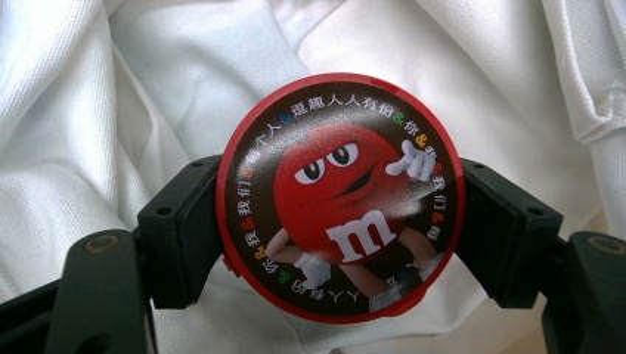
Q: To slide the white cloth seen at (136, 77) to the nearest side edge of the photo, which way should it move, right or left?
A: left
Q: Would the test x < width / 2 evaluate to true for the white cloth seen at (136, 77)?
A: yes
